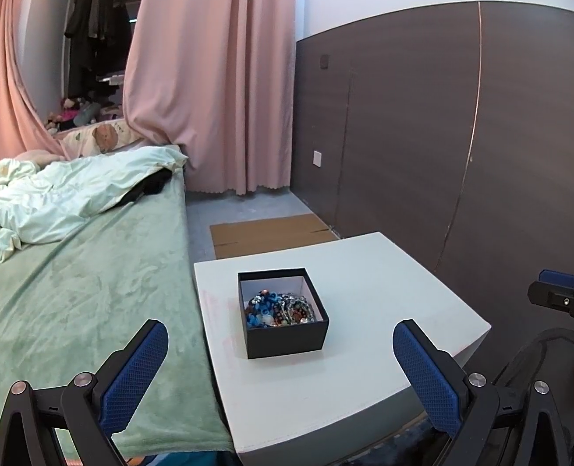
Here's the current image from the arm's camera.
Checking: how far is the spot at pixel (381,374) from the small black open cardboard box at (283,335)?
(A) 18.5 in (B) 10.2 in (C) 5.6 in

C

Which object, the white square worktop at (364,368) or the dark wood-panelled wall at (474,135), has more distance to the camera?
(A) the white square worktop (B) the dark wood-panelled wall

B

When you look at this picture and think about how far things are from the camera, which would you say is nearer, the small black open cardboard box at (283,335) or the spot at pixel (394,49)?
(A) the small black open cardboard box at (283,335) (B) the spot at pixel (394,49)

A

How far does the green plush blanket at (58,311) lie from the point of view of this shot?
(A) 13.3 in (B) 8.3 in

A

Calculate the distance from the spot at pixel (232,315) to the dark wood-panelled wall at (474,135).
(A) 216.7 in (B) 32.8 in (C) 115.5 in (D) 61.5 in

B

